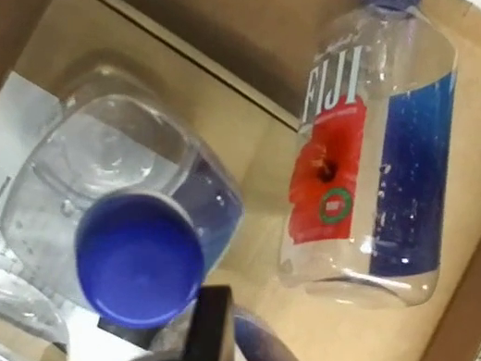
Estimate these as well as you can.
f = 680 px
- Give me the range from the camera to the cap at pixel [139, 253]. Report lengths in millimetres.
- about 158 millimetres
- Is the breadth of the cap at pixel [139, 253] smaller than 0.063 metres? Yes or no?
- yes
